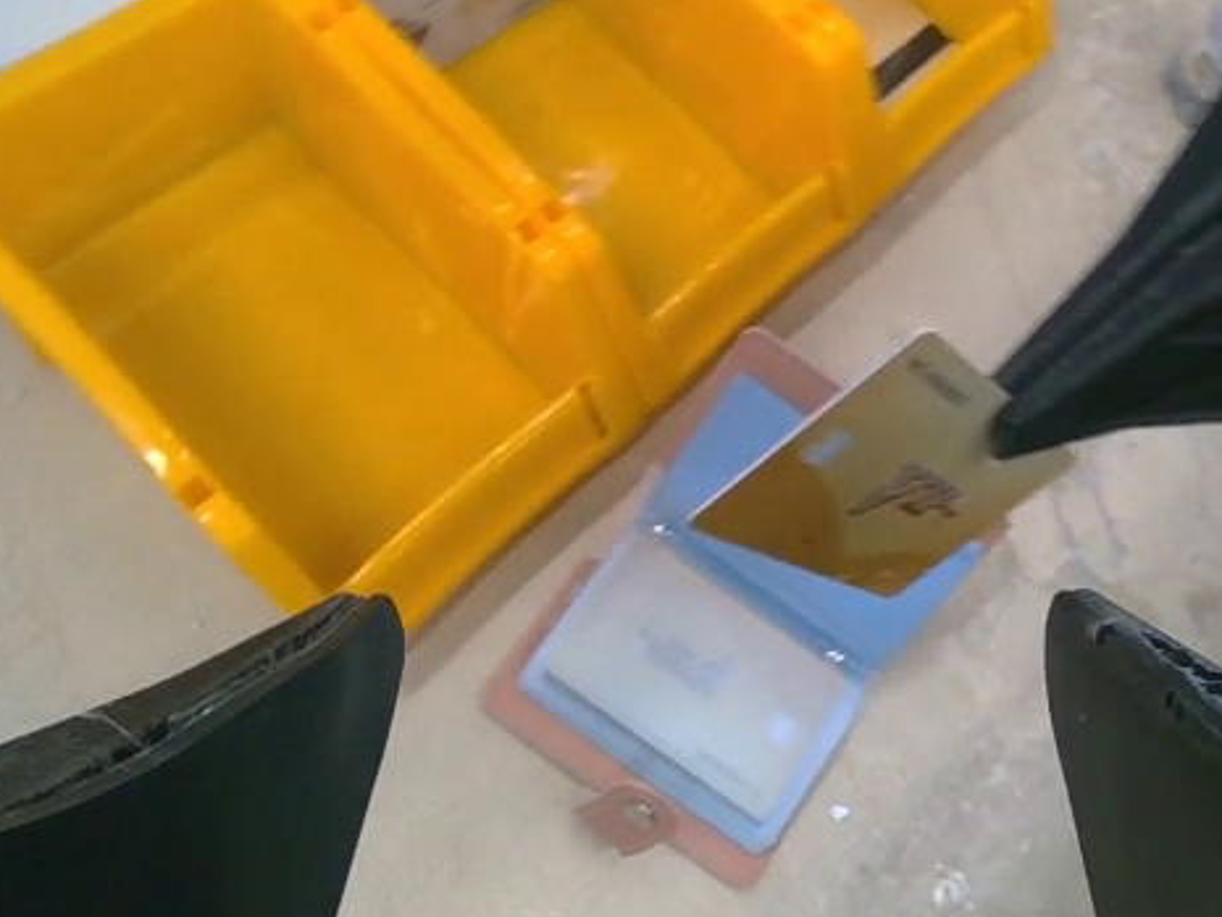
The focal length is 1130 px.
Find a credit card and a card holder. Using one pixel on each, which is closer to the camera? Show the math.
Credit card: at (879, 490), depth ~ 21.8 cm
Card holder: at (700, 655), depth ~ 36.4 cm
Comparison: 21.8 < 36.4
Answer: credit card
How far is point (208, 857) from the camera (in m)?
0.097
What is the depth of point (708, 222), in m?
0.426
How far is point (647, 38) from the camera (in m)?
0.423
